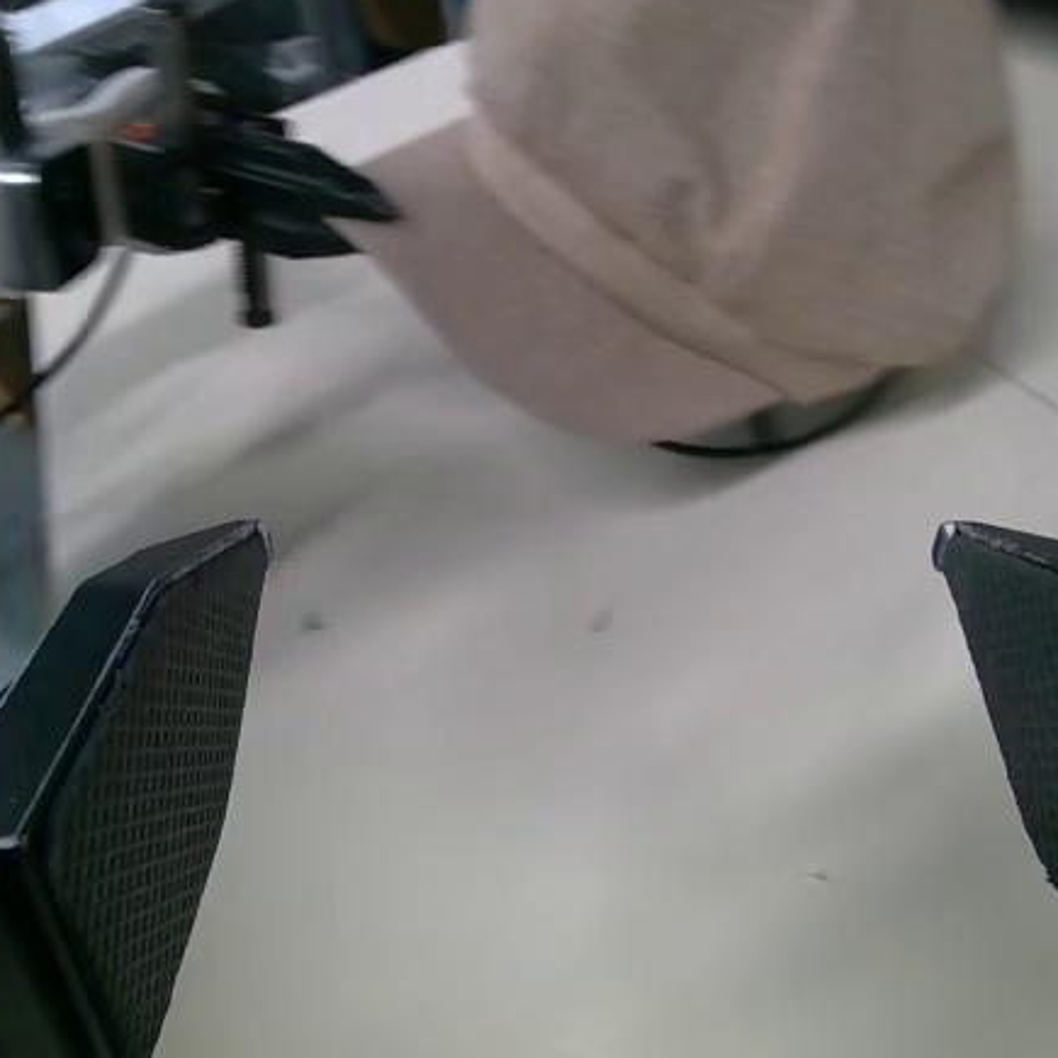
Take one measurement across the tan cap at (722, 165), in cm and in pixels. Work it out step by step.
Real size ≈ 21.5 cm
Edge pixels: (370, 165), (1013, 165)
Apparent size = 1013 - 370 = 643 px
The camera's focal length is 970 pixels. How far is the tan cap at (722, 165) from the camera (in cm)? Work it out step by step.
Distance from the camera = focal length * real size / apparent size = 970 * 21.5 / 643 = 32.4 cm
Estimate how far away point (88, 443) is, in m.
0.491
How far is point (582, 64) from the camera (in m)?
0.290
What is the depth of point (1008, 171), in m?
0.310
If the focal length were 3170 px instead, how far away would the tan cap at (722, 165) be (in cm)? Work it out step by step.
Distance from the camera = focal length * real size / apparent size = 3170 * 21.5 / 643 = 106.0 cm
